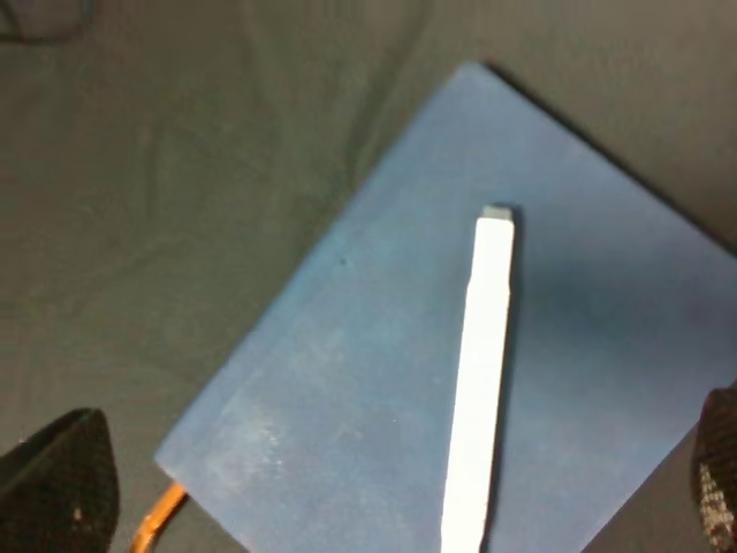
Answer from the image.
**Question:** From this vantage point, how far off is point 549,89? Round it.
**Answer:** 0.28 m.

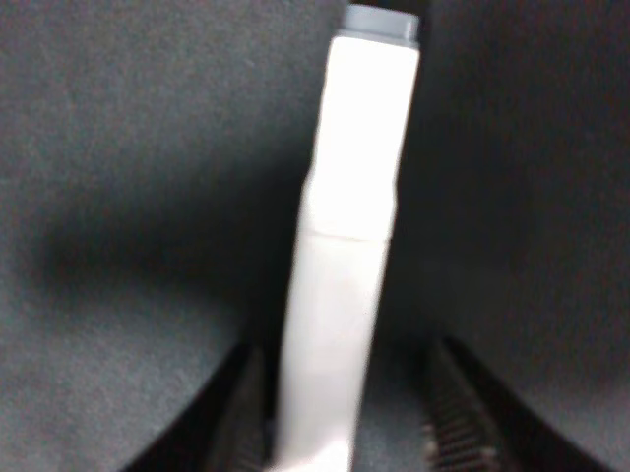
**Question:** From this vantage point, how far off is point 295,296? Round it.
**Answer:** 0.10 m.

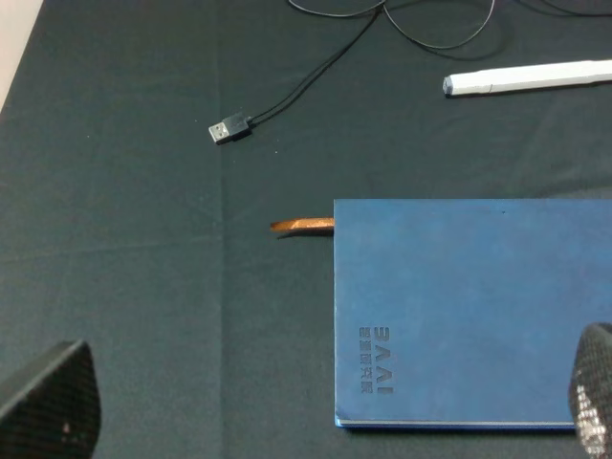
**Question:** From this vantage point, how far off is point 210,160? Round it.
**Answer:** 0.45 m.

